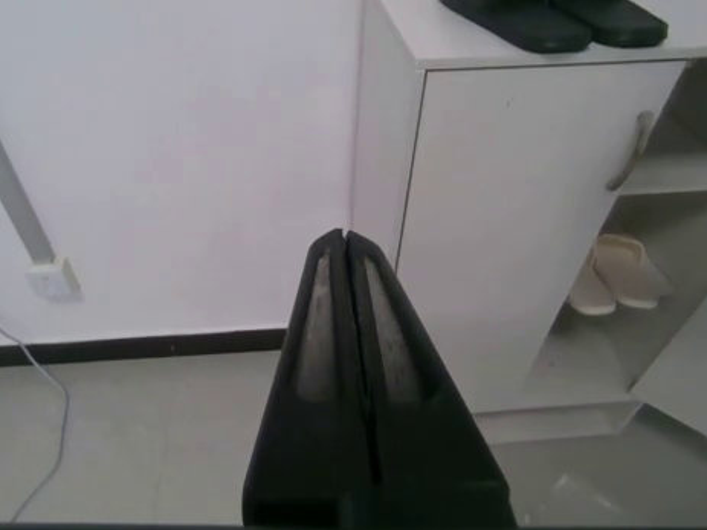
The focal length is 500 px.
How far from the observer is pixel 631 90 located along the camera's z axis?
54.8 centimetres

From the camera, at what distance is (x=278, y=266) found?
3.389 ft

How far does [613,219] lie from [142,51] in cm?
91.2

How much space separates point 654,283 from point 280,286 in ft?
2.291

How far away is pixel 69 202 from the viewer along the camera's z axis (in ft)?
2.778

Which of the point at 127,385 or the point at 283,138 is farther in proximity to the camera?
the point at 127,385

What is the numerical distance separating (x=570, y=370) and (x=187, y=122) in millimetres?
880

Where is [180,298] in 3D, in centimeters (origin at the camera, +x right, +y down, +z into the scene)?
(-37.8, 7.4, 104.8)

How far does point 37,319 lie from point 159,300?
0.904 feet

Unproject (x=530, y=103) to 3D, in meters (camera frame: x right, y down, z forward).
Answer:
(0.179, -0.166, 0.533)

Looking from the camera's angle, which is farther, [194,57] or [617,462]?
[617,462]

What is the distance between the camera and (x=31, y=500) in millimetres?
909

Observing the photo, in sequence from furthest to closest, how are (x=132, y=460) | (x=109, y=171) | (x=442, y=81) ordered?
(x=132, y=460), (x=109, y=171), (x=442, y=81)

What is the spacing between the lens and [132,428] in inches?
40.48

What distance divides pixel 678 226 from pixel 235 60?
2.549 feet

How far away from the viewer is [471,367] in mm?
866

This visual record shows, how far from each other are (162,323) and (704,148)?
1.061m

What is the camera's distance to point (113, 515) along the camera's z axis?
885mm

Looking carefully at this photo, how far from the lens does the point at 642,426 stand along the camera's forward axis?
1161mm

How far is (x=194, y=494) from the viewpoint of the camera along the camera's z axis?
0.955 meters

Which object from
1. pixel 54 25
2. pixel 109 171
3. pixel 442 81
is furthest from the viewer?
pixel 109 171

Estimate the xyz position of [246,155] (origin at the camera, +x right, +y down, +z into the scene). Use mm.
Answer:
(-188, -189, 848)
